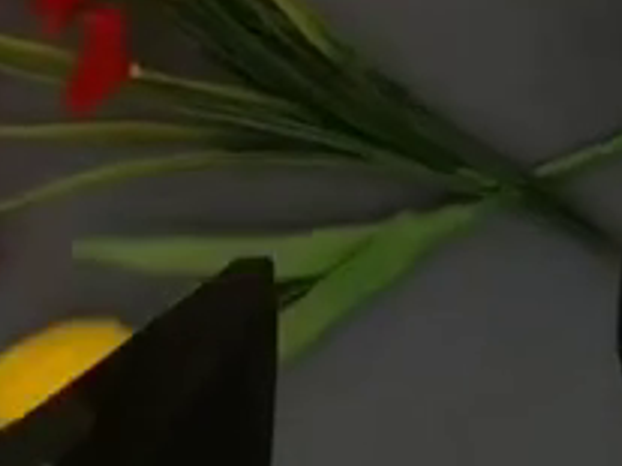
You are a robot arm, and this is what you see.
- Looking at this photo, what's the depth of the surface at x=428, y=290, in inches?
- Roughly 11.4 inches from the viewpoint.
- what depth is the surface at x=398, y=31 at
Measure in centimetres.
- It's roughly 28.2 centimetres from the lens.
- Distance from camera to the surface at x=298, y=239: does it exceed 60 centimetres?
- No
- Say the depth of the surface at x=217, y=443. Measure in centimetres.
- Maybe 8.0 centimetres.
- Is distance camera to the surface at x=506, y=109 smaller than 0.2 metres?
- No
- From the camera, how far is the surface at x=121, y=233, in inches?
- The camera is 11.3 inches from the surface at x=121, y=233.
